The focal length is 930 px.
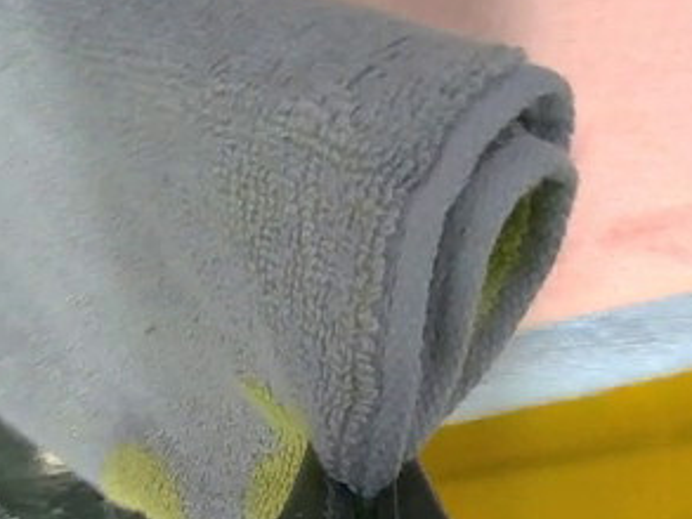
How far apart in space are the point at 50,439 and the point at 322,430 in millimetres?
101

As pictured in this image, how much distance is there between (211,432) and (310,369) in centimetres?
4.6

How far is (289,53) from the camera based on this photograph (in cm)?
13.6

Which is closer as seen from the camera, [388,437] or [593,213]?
[388,437]

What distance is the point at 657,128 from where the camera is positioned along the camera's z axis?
21.4cm

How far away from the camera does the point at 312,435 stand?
0.430ft

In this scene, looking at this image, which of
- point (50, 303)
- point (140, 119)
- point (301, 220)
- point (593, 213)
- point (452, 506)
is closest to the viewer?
point (301, 220)

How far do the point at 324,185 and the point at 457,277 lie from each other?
2.3 cm

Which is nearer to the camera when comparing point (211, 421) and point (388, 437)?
point (388, 437)

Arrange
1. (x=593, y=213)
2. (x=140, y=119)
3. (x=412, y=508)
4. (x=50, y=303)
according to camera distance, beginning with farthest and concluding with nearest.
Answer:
(x=593, y=213), (x=50, y=303), (x=140, y=119), (x=412, y=508)

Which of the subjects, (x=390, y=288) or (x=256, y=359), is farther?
(x=256, y=359)

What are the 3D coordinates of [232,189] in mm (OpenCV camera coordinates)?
(-17, -10, 139)

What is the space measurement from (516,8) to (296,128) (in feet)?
0.302

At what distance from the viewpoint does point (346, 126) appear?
4.88 inches

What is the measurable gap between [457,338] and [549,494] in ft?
0.580

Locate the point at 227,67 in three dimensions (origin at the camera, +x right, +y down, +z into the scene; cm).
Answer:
(-1.7, -2.8, 13.9)

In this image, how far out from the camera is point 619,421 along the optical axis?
11.89 inches

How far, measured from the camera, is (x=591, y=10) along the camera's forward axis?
202mm

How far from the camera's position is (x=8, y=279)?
7.89 inches

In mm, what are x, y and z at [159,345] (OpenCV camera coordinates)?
(-35, 16, 173)

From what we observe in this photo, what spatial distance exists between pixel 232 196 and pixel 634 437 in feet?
0.691

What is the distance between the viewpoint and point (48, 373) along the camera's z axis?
201 millimetres

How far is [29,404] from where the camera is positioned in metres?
0.208
